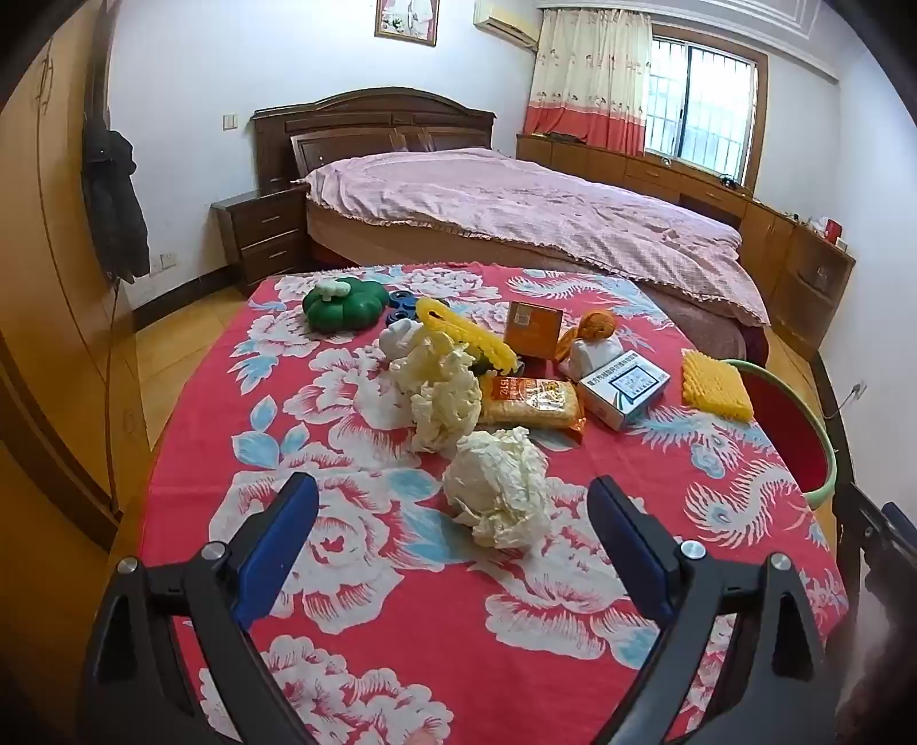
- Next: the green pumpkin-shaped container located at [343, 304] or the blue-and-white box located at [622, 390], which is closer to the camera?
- The blue-and-white box.
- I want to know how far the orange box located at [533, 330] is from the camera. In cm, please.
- 28.4 centimetres.
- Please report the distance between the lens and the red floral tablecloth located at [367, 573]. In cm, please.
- 16.8 centimetres.
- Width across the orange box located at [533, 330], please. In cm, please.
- 4.6 centimetres.
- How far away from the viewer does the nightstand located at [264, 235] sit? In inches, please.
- 56.5 inches.
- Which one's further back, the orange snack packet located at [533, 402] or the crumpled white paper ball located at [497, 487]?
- The orange snack packet.
